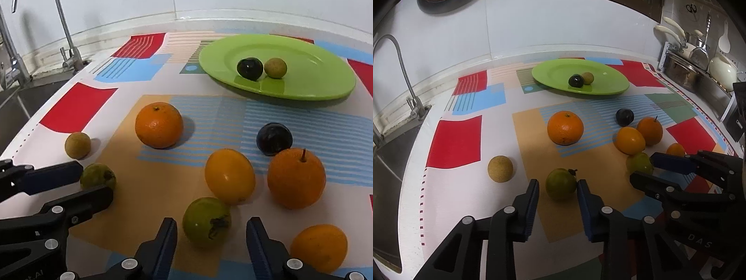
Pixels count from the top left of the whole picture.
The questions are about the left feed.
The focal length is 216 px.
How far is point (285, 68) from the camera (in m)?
0.232
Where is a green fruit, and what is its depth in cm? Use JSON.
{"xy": [97, 176], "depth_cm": 13.9}
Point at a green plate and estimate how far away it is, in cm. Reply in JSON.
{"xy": [313, 81], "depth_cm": 23.6}
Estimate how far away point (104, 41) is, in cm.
40.6
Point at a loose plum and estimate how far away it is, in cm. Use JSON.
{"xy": [273, 138], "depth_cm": 15.6}
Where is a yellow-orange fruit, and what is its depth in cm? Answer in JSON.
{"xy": [230, 176], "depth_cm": 13.0}
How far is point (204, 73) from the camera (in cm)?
27.1
